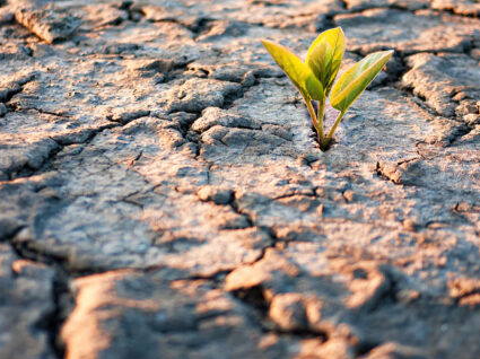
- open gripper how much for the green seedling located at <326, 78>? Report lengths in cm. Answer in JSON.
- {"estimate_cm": 6.2}
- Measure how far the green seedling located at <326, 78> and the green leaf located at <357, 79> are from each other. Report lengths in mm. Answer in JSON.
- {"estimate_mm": 17}
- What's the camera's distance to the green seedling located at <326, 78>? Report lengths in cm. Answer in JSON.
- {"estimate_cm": 33.7}
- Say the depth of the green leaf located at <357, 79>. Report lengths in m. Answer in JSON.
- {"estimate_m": 0.328}
